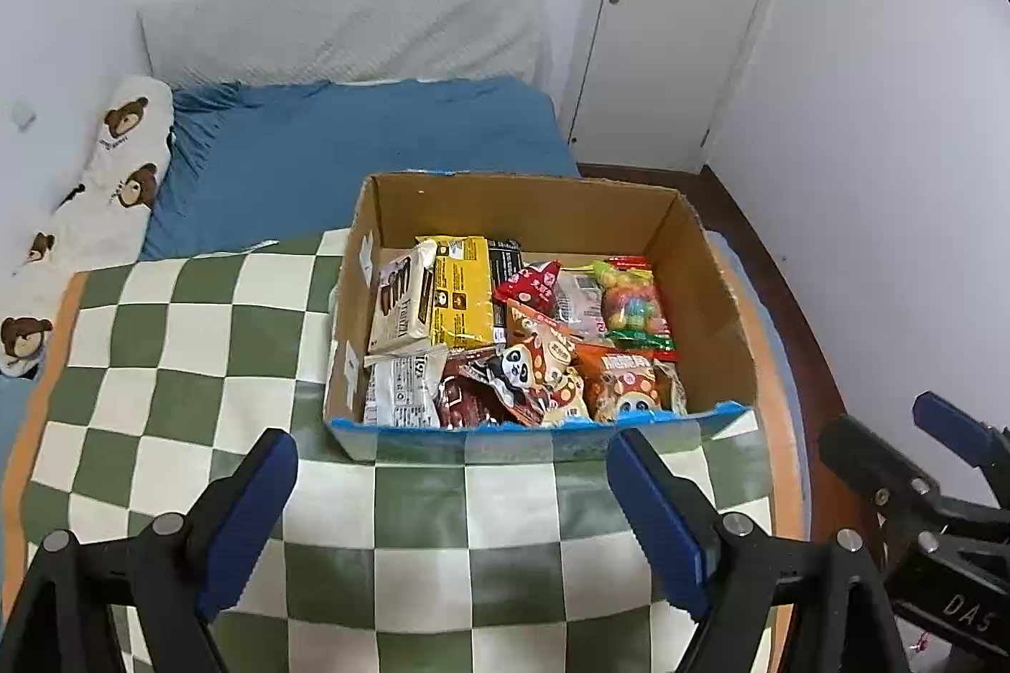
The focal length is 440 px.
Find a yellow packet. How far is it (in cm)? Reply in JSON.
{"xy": [460, 304], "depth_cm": 43.2}
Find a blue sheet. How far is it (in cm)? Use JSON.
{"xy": [276, 161], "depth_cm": 118.8}
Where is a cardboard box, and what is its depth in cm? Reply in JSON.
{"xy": [560, 219], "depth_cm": 48.3}
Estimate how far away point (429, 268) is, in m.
0.445
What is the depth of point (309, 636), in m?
0.284
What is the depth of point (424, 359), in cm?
37.9
